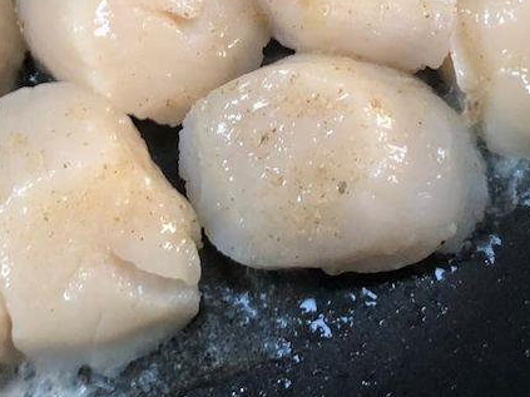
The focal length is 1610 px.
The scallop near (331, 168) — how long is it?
roughly 4.8 cm
